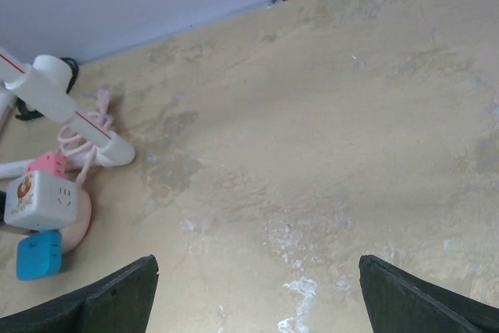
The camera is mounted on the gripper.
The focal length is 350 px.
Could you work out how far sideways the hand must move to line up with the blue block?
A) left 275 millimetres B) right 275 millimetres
A)

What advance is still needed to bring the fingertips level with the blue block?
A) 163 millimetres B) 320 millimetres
A)

